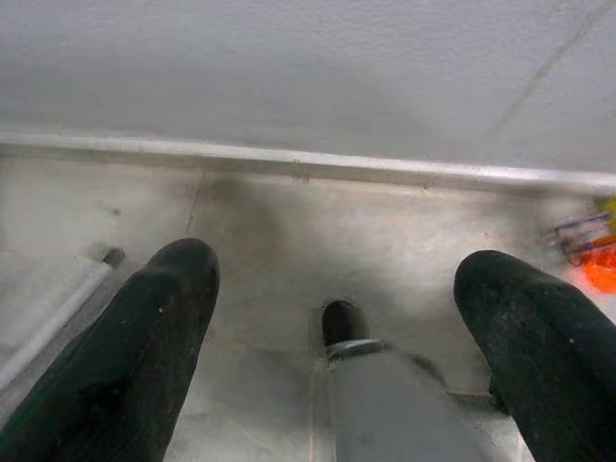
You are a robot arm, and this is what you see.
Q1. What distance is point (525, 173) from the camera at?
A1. 22 inches

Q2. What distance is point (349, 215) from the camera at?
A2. 26 inches

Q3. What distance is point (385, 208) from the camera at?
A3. 26 inches

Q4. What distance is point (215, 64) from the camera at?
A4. 13 inches

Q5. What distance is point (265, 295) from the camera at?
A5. 26 inches

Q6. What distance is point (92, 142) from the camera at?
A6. 25 inches

